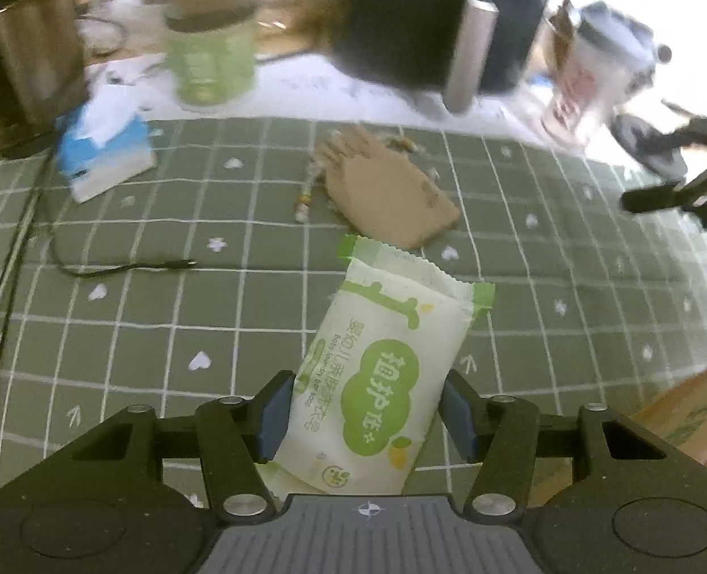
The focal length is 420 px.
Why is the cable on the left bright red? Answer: The cable on the left is actually black, not red.
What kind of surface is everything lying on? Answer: Most of it is on a dark green cloth or mat with a white grid and little hearts, stars and arrows.
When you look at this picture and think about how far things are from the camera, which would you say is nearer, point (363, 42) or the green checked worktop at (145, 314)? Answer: green checked worktop at (145, 314)
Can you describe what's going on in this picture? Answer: A dark two-fingered gripper is positioned around a pale packet with green ends and Chinese writing. Behind it are a small brown pouch, a thin black cable and a blue and white tissue pack. More clutter, including containers and a cup, sits blurred towards the back.
